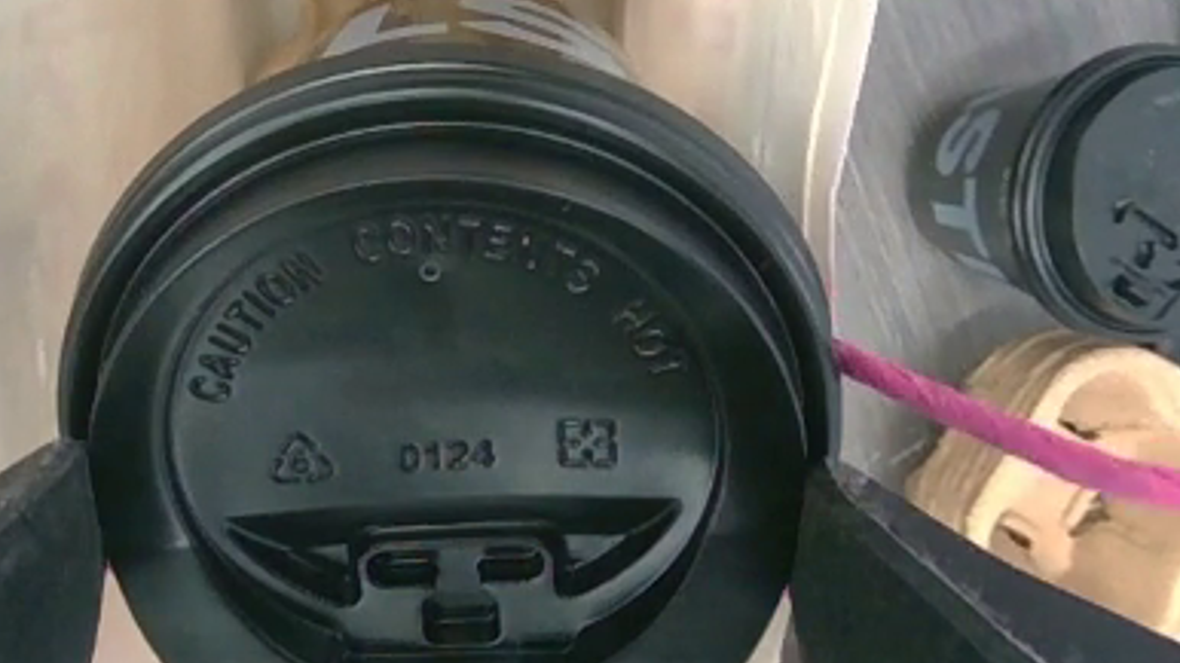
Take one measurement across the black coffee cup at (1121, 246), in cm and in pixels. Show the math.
Actual size ≈ 8.1 cm
Edges: (1065, 77), (1152, 338)
Apparent size = √((1152 − 1065)² + (338 − 77)²) = 275 px
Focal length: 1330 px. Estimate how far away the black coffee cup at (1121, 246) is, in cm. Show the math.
Distance = focal length × actual size ÷ apparent size = 1330 × 8.1 ÷ 275 = 39.2 cm
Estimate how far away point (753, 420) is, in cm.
13.7
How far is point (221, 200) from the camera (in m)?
0.132
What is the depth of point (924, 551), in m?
0.107
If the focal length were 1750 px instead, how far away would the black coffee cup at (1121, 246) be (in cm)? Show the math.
Distance = focal length × actual size ÷ apparent size = 1750 × 8.1 ÷ 275 = 51.5 cm
